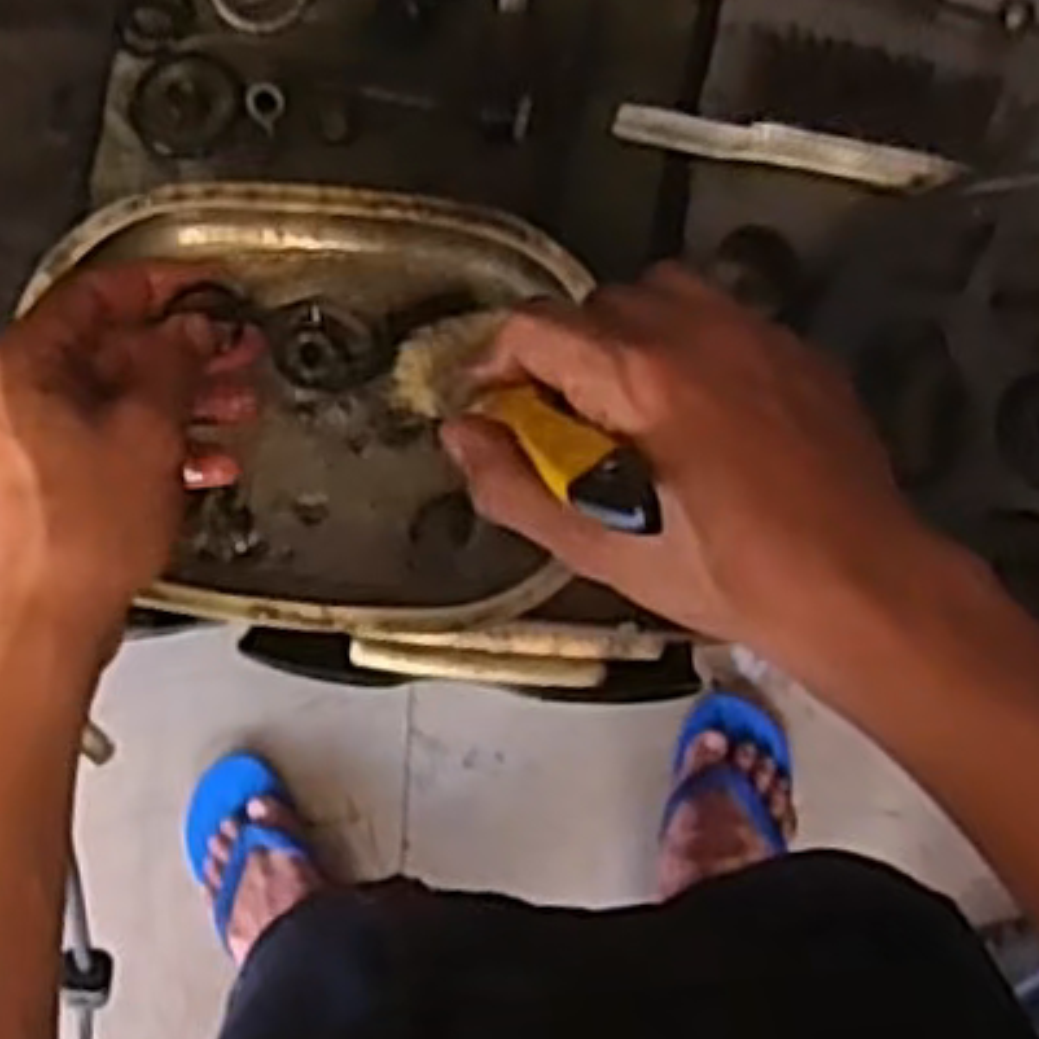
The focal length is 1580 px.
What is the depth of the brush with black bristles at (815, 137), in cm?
59.0
